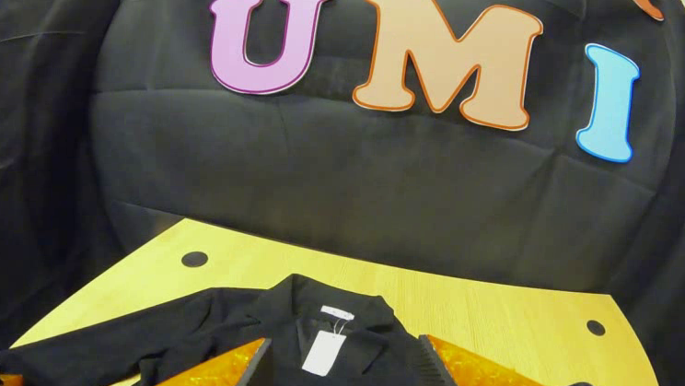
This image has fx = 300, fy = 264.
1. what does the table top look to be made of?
Light wood or wood laminate
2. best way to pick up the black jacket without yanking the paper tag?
Pinch the fabric, avoid the tag
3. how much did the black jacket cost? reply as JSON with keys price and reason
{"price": null, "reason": "can't tell the price from the photo"}
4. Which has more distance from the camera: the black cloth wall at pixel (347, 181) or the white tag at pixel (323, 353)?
the black cloth wall
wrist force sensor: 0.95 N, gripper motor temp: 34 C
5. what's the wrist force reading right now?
0.95 N
